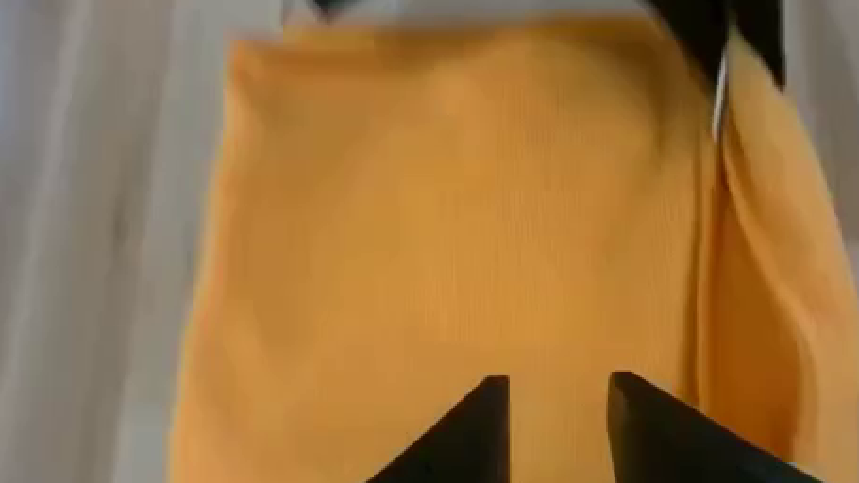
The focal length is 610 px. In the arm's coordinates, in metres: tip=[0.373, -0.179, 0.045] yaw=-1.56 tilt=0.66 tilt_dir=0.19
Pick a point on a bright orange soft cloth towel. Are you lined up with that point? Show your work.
Bright orange soft cloth towel: at (488, 214)
Where the gripper would land if lowered straight down: (567, 427)
Error right in the image ≈ -0.020 m
Error up in the image ≈ 0.060 m
Image right, in the arm's axes = (cos(yaw), sin(yaw)) = (cos(-1.56), sin(-1.56)) = (0.011, -1.000)
Image up, in the arm's axes = (-sin(yaw), cos(yaw)) = (1.000, 0.011)
Move = error right × image right + error up × image up = -0.020 × (0.011, -1.000) + 0.060 × (1.000, 0.011) = (0.060, 0.021) m
New position = tip + move = (0.373, -0.179) + (0.060, 0.021) = (0.433, -0.158) m
Length of the move = √(0.060² + 0.021²) = 0.064 m
Lined up (within 0.02 m)? 0.064 ≥ 0.02, so no
